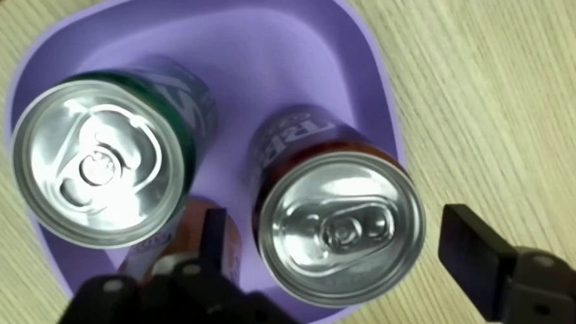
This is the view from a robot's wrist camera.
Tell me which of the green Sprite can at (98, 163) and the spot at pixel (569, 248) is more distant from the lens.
the spot at pixel (569, 248)

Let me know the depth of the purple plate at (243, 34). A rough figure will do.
around 238 millimeters

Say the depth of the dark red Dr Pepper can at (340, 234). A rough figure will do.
around 153 millimeters

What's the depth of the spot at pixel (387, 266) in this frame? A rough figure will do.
around 156 millimeters

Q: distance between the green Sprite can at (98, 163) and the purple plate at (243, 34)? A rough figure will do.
around 125 millimeters

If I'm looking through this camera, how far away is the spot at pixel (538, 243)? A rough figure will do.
around 281 millimeters

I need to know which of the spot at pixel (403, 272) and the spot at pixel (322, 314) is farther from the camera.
the spot at pixel (322, 314)

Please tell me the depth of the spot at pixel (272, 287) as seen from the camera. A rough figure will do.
around 269 millimeters

